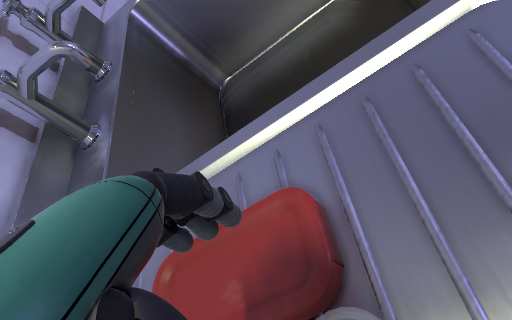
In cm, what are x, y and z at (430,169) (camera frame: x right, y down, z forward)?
(11.6, 0.6, 26.6)

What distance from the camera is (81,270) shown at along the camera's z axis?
88mm

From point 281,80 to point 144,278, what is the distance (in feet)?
1.953

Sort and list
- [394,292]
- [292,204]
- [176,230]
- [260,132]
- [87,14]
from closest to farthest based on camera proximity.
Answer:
[176,230] → [394,292] → [292,204] → [260,132] → [87,14]

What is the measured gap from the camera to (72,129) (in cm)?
60.2

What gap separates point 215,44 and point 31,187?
55.9 cm

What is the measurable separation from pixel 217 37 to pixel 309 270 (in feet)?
2.556

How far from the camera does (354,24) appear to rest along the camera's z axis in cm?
82.6

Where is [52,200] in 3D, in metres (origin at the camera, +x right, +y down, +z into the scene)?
(-0.285, 0.057, 0.561)

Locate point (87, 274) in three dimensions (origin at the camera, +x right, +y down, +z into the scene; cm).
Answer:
(-3.7, 2.5, 8.9)

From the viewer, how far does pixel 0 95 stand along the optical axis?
0.539 meters

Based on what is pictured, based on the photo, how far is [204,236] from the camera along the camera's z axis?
0.223 m

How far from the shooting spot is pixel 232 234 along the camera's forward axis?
327 mm

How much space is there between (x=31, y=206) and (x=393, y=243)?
0.471 meters

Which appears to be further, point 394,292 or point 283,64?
point 283,64

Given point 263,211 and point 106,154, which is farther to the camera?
point 106,154

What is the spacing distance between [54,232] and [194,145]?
688 mm

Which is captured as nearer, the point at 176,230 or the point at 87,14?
the point at 176,230

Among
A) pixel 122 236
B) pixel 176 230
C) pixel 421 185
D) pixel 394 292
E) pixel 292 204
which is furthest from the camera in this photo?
pixel 292 204

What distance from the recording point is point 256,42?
967mm

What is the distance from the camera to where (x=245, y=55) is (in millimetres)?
988

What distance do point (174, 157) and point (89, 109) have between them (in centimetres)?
17.3

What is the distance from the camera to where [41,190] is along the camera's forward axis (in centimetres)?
55.4
